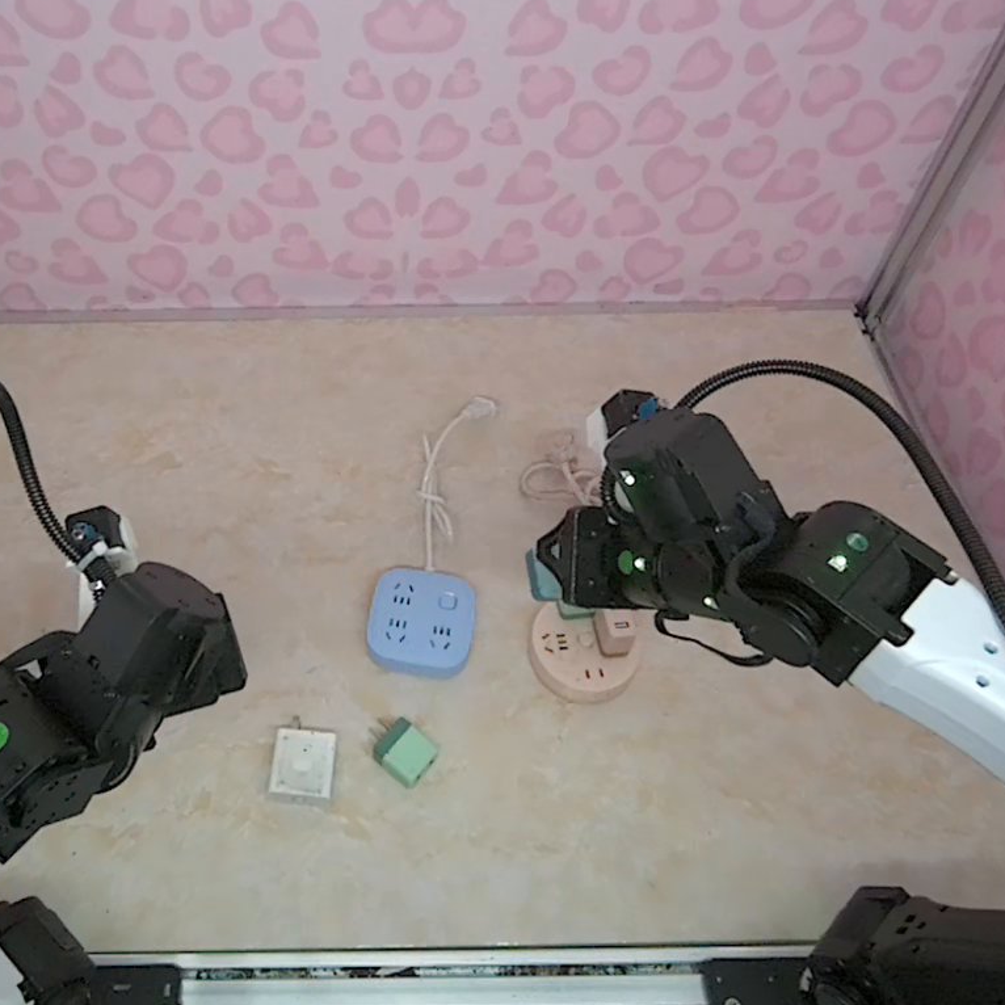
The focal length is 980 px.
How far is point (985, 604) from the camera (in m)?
0.480
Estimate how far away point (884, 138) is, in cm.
108.2
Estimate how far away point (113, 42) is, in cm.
99.0
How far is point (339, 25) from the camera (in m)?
0.982
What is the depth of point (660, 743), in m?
0.887
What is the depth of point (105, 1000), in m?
0.753
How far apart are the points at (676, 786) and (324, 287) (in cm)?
69.1
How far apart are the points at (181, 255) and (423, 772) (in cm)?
66.5
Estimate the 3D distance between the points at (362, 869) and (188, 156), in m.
0.741
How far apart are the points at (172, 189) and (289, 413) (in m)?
0.291
